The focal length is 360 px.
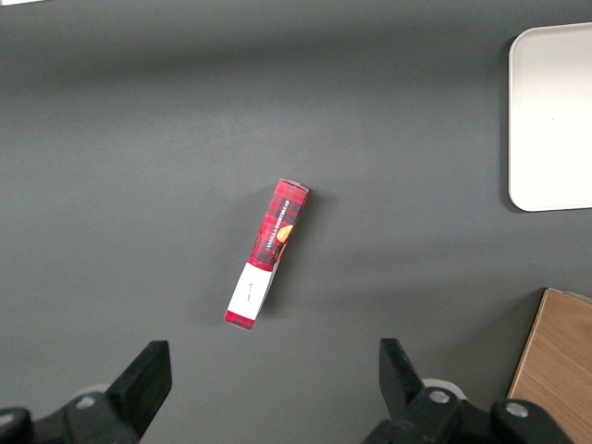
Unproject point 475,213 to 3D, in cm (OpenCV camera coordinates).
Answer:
(26.8, -2.1, 54.1)

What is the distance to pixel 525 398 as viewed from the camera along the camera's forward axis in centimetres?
56.9

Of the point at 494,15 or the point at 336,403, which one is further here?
the point at 336,403

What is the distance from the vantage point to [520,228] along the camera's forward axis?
543 mm

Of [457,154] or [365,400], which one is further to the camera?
[365,400]

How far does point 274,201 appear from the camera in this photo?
1.607 feet

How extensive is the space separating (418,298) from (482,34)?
397 mm

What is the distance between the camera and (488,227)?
0.544 meters

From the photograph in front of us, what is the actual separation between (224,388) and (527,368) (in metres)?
0.478

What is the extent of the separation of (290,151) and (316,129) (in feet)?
0.165

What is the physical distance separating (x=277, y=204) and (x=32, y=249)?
0.410m

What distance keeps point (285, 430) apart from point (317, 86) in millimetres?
557

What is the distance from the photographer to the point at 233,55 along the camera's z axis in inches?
20.64

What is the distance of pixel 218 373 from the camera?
58.8 cm

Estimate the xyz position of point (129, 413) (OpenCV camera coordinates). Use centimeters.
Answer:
(-5.2, 5.7, 10.9)

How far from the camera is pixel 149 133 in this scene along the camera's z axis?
21.37 inches

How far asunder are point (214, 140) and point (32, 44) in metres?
0.301

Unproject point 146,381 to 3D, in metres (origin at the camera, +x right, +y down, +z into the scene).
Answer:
(-0.051, 0.052, 0.119)

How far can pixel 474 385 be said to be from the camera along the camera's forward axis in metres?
0.589

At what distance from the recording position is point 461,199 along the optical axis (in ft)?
1.769

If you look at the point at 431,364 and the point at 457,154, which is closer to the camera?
the point at 457,154
